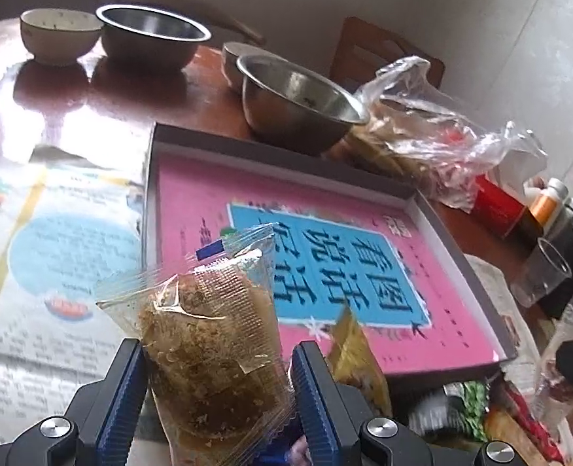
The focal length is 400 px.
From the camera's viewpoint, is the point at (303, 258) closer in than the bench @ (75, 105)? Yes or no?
yes
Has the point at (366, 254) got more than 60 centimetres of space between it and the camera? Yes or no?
no
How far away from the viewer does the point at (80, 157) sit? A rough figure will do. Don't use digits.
thirty centimetres
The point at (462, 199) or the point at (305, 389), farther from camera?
the point at (462, 199)
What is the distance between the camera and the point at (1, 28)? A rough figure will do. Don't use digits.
forty-six centimetres
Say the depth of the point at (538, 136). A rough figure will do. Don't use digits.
ninety-five centimetres
